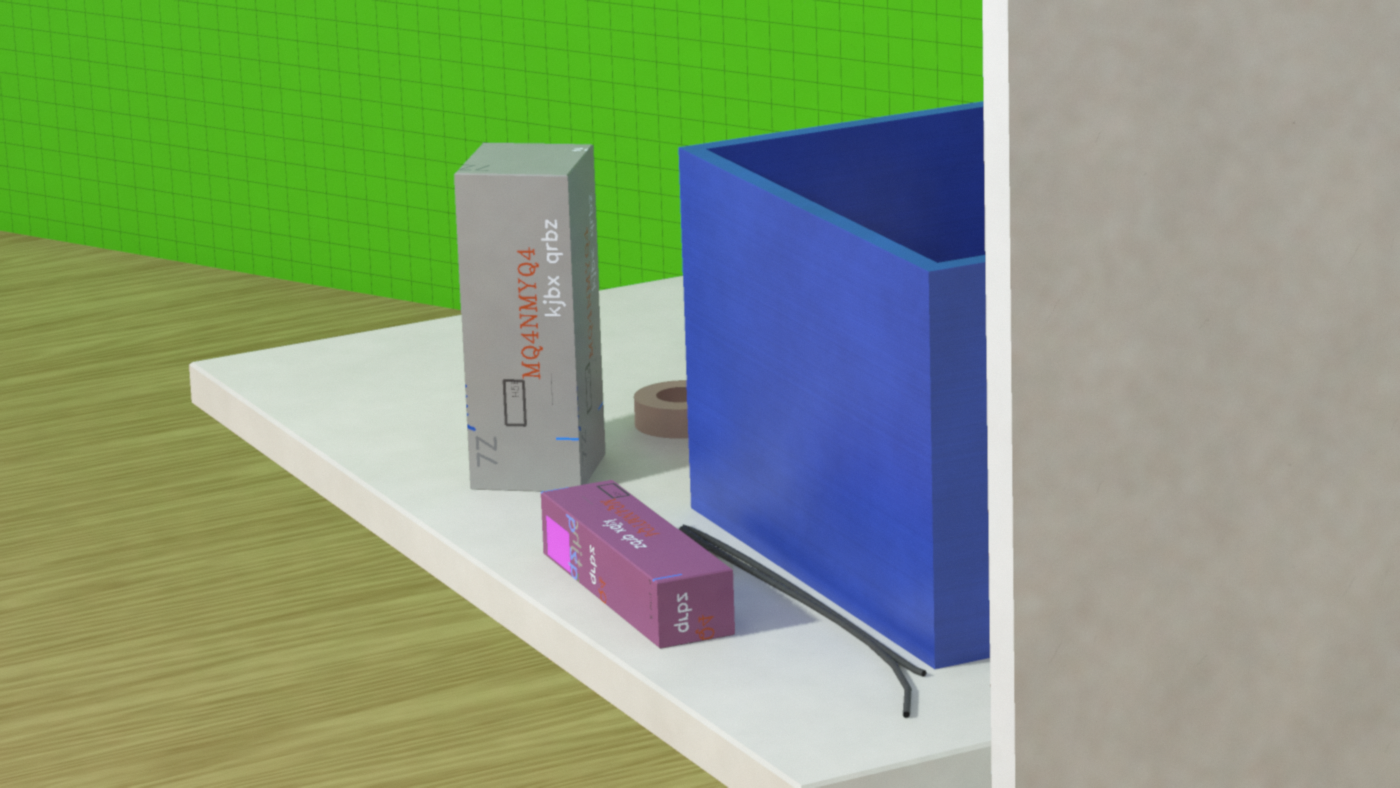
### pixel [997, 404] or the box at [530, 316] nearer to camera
pixel [997, 404]

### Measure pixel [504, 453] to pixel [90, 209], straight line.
3.50 m

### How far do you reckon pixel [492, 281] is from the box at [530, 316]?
0.03 m

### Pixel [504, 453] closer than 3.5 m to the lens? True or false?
true

